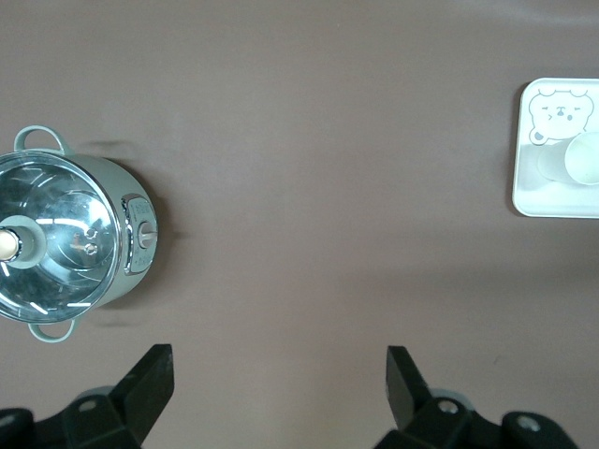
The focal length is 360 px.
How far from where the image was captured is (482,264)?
61.5 centimetres

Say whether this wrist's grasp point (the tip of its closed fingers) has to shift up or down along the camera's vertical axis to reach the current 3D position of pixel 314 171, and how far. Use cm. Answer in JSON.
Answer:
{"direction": "up", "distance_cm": 15.8}

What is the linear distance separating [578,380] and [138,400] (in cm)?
76.7

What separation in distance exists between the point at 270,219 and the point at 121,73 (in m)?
0.351

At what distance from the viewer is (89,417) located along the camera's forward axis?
0.337 feet

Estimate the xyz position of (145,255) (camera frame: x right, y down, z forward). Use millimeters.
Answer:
(-241, 42, 555)

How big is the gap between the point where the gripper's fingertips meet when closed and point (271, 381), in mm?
532

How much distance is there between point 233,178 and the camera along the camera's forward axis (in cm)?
61.5

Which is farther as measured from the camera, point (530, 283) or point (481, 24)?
point (530, 283)

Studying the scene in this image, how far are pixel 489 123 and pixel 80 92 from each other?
0.686 metres

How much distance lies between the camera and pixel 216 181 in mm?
616

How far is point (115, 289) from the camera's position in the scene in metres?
0.534

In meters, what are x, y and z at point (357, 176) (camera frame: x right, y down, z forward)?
(0.093, -0.087, 0.607)

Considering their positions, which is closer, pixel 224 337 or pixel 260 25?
pixel 260 25

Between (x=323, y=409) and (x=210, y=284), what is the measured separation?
0.995 ft

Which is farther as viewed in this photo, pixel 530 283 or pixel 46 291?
pixel 530 283

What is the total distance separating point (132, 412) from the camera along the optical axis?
118 millimetres

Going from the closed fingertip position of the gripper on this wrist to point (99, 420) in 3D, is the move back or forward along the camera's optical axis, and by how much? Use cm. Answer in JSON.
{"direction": "back", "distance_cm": 6.2}

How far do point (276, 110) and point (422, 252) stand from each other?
0.342 metres

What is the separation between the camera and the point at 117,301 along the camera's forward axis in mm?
645

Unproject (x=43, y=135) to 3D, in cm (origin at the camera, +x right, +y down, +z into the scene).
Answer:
(-44.4, -16.0, 61.6)

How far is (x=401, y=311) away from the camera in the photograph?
2.060 feet

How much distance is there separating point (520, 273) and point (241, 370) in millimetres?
515

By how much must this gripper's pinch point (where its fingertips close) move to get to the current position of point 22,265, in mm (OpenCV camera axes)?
(-352, -15, 302)

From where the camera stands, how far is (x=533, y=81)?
22.58 inches
